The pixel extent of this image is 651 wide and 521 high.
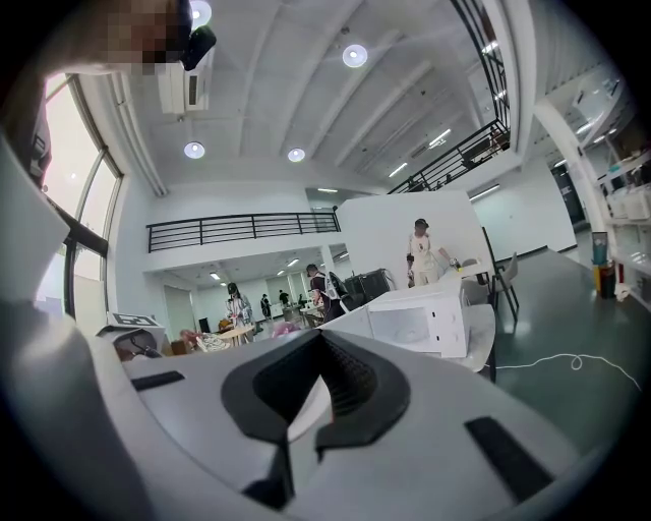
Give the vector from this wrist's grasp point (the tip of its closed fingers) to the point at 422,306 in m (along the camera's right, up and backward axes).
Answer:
(0.400, -0.143, -0.435)

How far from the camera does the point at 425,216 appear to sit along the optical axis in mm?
3050

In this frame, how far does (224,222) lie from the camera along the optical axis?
3.877 metres

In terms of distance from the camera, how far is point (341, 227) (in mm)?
5586

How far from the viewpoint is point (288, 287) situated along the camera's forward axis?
6857 millimetres

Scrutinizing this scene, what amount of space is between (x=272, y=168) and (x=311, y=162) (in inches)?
68.14

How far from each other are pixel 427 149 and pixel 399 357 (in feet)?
23.722

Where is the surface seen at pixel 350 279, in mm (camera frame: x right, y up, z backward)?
(751, -625, -4410)

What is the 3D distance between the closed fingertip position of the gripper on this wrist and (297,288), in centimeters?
685.3

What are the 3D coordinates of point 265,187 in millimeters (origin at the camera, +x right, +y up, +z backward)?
(-1959, 2349, -4720)

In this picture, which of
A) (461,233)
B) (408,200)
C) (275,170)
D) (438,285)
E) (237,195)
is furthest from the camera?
(275,170)

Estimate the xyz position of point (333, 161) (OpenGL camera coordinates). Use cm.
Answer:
(36.0, 405.9, -585.2)

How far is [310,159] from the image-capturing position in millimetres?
5465

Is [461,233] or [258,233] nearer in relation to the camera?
[461,233]

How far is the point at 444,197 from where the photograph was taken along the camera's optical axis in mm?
2677

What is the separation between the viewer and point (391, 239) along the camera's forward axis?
3.865 m

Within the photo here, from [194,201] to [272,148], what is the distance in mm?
3022

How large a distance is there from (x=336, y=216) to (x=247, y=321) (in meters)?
4.712

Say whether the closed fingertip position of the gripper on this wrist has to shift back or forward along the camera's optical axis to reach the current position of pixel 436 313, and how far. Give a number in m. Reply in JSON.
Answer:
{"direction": "forward", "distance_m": 0.384}

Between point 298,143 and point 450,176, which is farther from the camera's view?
point 298,143

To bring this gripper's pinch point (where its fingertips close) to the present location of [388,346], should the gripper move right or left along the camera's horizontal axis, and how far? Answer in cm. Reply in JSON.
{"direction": "right", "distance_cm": 4.4}

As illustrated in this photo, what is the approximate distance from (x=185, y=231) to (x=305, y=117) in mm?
4769

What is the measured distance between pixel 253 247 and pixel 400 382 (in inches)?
180.98

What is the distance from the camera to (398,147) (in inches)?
198.36

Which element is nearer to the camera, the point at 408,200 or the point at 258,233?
the point at 408,200

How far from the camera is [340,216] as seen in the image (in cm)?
559.8

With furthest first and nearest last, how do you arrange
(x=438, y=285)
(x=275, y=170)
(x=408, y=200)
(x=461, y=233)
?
(x=275, y=170), (x=408, y=200), (x=461, y=233), (x=438, y=285)
